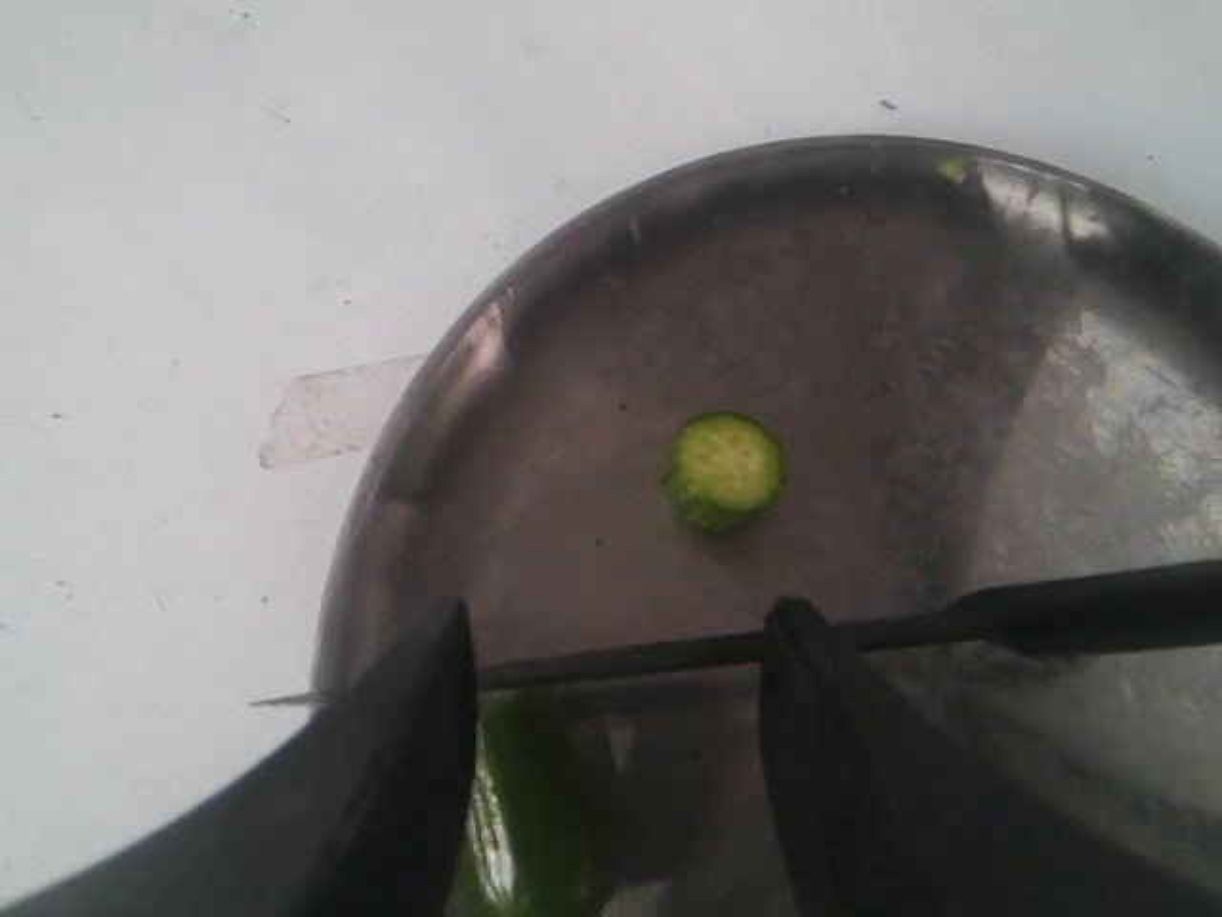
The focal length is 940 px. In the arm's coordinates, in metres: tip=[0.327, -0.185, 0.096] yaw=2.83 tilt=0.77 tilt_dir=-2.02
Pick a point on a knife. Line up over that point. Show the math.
Knife: pixel (699, 656)
Spot straight below the gripper: (569, 719)
Offset right in the image ≈ 0.027 m
Offset up in the image ≈ 0.014 m
Image right, in the arm's axes = (cos(yaw), sin(yaw)) = (cos(2.83), sin(2.83)) = (-0.952, 0.307)
Image up, in the arm's axes = (-sin(yaw), cos(yaw)) = (-0.307, -0.952)
Move = offset right × image right + offset up × image up = 0.027 × (-0.952, 0.307) + 0.014 × (-0.307, -0.952) = (-0.030, -0.005) m
New position = tip + move = (0.327, -0.185) + (-0.030, -0.005) = (0.297, -0.190) m
Length of the move = √((-0.030)² + (-0.005)²) = 0.030 m
Lined up to begin with (within 0.02 m)? 0.030 ≥ 0.02, so no
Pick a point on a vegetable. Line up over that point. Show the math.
Vegetable: pixel (526, 812)
Spot straight below the gripper: (569, 719)
Offset right in the image ≈ -0.008 m
Offset up in the image ≈ -0.016 m
Image right, in the arm's axes = (cos(yaw), sin(yaw)) = (cos(2.83), sin(2.83)) = (-0.952, 0.307)
Image up, in the arm's axes = (-sin(yaw), cos(yaw)) = (-0.307, -0.952)
Move = offset right × image right + offset up × image up = -0.008 × (-0.952, 0.307) + (-0.016) × (-0.307, -0.952) = (0.013, 0.013) m
New position = tip + move = (0.327, -0.185) + (0.013, 0.013) = (0.340, -0.172) m
Length of the move = √(0.013² + 0.013²) = 0.018 m
Lined up to begin with (within 0.02 m)? 0.018 < 0.02, so yes
